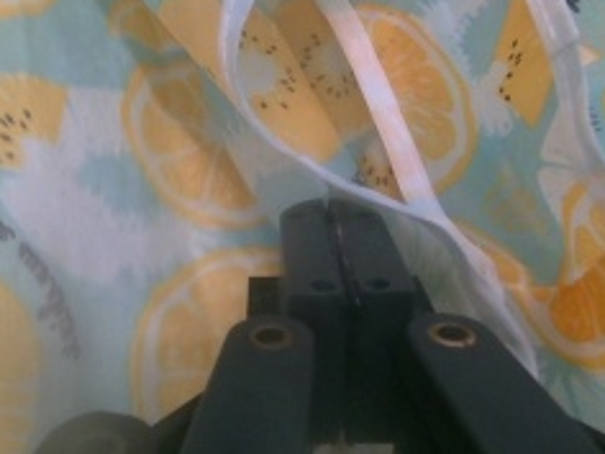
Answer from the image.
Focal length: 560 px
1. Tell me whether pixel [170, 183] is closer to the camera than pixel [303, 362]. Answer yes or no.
no
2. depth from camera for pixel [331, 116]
about 12.0 centimeters
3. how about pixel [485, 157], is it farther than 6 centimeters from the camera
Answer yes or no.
yes
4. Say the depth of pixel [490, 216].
about 10.7 centimeters
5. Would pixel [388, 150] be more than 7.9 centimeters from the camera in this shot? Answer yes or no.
yes
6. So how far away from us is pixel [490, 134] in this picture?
about 11.7 centimeters
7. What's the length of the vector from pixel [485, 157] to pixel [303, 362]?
about 6.6 centimeters
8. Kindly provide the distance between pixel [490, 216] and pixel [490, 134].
about 2.0 centimeters
